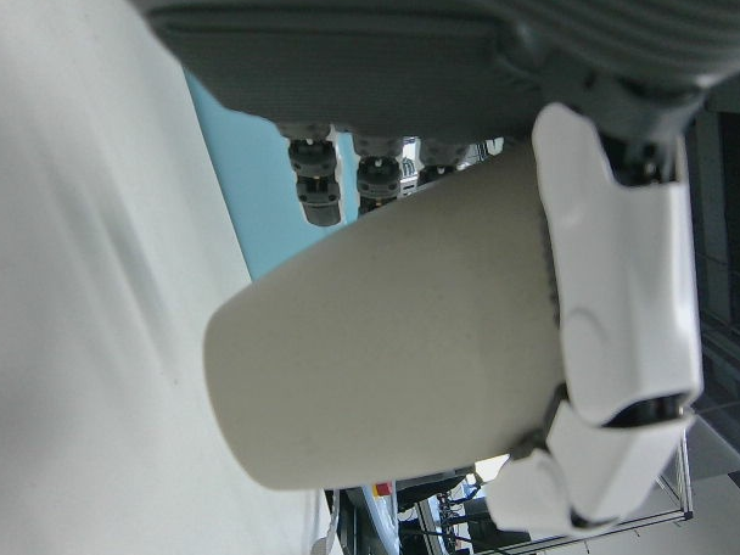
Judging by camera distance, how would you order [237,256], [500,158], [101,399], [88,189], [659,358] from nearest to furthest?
[659,358], [500,158], [101,399], [88,189], [237,256]

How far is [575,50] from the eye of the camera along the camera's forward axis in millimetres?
63

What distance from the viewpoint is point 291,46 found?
7.8cm

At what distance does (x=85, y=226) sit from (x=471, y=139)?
20.0cm

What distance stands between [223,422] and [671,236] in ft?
0.314

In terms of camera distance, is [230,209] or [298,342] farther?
[230,209]

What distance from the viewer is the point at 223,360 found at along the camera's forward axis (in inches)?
4.88

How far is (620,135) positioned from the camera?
0.070 metres

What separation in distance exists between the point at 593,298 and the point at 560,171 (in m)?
0.018

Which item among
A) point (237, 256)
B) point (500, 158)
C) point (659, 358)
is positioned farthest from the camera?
point (237, 256)

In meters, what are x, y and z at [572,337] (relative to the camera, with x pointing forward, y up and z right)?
(0.083, -0.009, 0.030)

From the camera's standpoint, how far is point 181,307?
31.7 cm

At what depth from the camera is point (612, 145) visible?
72 millimetres

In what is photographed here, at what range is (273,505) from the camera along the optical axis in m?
0.380

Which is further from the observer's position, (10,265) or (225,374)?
(10,265)

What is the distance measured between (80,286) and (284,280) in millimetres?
145

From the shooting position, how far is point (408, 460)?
0.115 metres

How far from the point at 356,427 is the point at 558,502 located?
0.040m

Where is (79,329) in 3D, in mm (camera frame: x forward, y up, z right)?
(221, -20, -113)

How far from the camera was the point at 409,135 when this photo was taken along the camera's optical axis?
99 millimetres

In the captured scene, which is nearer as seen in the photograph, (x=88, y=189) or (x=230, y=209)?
(x=88, y=189)

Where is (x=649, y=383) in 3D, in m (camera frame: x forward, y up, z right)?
(0.074, -0.014, 0.037)

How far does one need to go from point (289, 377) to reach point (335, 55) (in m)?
0.065
